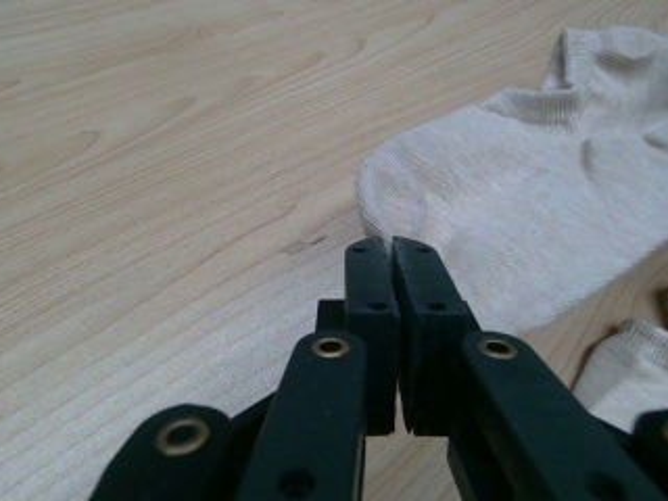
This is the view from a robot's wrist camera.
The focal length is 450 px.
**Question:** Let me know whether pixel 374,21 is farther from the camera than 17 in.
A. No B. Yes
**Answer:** A. No

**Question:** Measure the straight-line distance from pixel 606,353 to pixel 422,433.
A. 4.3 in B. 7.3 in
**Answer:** A. 4.3 in

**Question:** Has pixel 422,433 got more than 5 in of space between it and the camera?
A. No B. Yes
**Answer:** A. No

